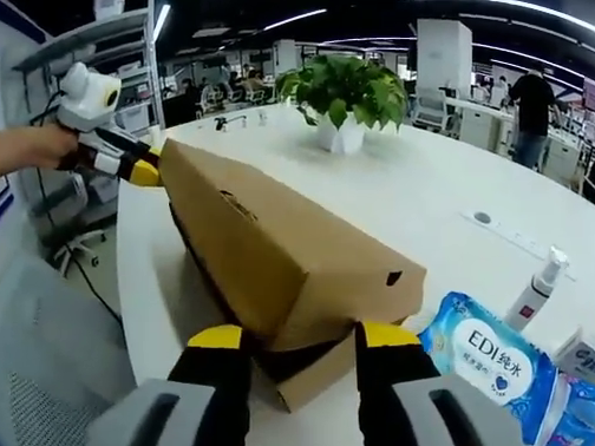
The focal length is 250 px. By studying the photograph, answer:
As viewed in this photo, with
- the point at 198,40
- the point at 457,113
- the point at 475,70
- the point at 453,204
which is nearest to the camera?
the point at 453,204

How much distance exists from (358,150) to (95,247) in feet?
6.749

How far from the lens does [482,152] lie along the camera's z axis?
0.730 meters

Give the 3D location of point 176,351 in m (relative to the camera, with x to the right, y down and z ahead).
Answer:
(-0.133, 0.142, 0.224)

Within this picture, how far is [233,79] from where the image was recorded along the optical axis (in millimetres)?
5568

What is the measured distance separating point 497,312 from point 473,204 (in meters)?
0.288

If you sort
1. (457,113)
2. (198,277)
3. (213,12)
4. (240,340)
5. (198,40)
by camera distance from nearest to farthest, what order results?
(240,340) → (198,277) → (457,113) → (213,12) → (198,40)

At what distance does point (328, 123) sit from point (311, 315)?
657mm

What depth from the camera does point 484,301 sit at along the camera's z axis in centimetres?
24.3

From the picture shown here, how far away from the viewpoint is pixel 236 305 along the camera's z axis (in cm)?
10.2

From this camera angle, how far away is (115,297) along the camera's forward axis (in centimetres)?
114.3

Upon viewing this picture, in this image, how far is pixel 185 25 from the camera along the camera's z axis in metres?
3.781

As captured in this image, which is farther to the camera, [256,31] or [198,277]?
[256,31]

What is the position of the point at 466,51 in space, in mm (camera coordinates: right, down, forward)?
(3655, -3687, 3442)

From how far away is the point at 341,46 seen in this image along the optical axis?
531.7 centimetres

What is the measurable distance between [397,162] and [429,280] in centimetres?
43.2

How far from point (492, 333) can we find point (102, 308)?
0.451m

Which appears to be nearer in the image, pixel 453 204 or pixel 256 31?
pixel 453 204

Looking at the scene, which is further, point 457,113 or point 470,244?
point 457,113

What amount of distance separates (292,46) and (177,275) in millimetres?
6913

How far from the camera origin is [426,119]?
2.753 m

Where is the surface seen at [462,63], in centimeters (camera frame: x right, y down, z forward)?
(341.4, -330.0, 350.0)

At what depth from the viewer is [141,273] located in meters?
0.325
